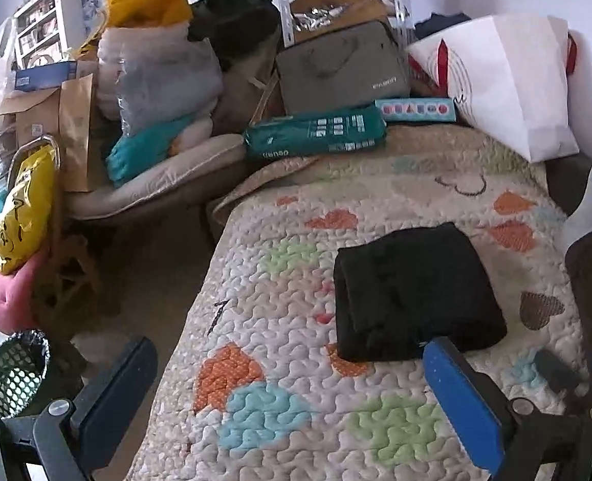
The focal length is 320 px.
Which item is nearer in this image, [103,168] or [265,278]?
[265,278]

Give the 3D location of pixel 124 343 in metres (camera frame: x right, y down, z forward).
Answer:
(-0.508, 0.303, 0.801)

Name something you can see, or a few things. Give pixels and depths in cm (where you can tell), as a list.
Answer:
- black pants (416,290): 33.4 cm
- green basket (12,372)
- quilted bedspread (293,465): 23.2 cm

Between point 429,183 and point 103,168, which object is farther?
point 103,168

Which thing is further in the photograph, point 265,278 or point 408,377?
point 265,278

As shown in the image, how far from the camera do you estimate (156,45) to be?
710 mm

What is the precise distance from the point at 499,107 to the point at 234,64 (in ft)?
3.02

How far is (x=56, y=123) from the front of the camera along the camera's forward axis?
67.2 centimetres

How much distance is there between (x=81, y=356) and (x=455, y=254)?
96.7cm

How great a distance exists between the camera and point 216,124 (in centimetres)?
90.0

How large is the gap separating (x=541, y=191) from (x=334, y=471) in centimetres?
68.3

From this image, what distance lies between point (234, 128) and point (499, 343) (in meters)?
0.87

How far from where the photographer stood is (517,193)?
0.53 m

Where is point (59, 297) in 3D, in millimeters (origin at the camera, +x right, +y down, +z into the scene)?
(-657, 156, 684)

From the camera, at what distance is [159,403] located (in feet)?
1.10

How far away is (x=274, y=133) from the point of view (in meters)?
0.72

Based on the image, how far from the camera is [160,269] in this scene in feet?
3.46

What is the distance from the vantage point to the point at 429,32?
1.938ft
